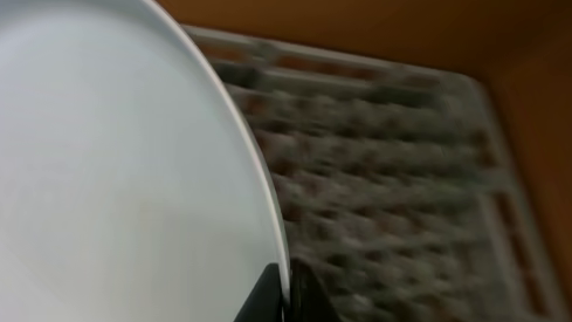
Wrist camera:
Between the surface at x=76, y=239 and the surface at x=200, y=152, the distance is 60 millimetres.
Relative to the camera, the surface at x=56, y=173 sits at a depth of 138 millimetres.
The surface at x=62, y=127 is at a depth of 134 millimetres.
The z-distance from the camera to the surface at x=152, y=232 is 125 millimetres.
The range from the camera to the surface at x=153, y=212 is 125 millimetres.
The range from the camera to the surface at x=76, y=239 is 136 millimetres.
